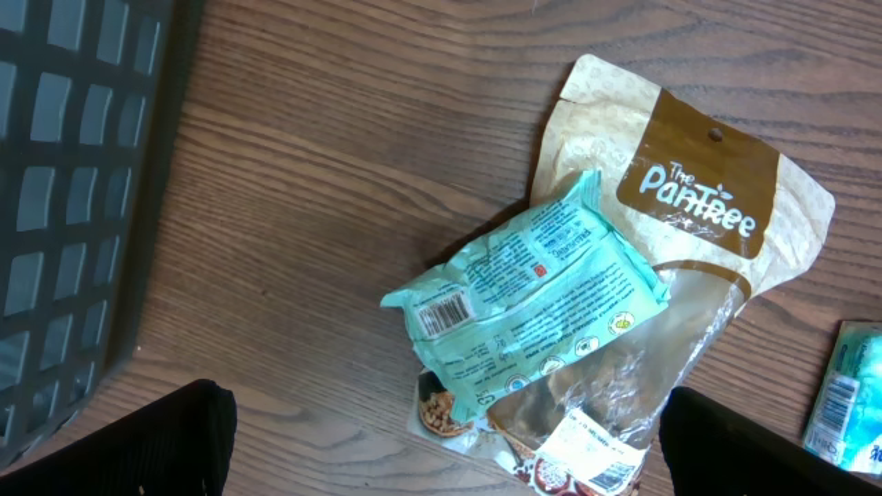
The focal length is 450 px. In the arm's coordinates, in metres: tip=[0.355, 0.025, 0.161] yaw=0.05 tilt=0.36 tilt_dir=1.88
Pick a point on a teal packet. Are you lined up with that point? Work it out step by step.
Teal packet: at (546, 288)
Spot straight below the gripper: (465, 286)
Gap right in the image ≈ 0.039 m
Gap up in the image ≈ 0.002 m
Image right, in the arm's axes = (cos(yaw), sin(yaw)) = (cos(0.05), sin(0.05)) = (0.999, 0.050)
Image up, in the arm's axes = (-sin(yaw), cos(yaw)) = (-0.050, 0.999)
Move = gap right × image right + gap up × image up = 0.039 × (0.999, 0.050) + 0.002 × (-0.050, 0.999) = (0.039, 0.004) m
Goal = tip + move = (0.355, 0.025) + (0.039, 0.004) = (0.394, 0.029) m
Distance to move = √(0.039² + 0.004²) = 0.039 m
Lined up (within 0.02 m)? 0.039 ≥ 0.02, so no
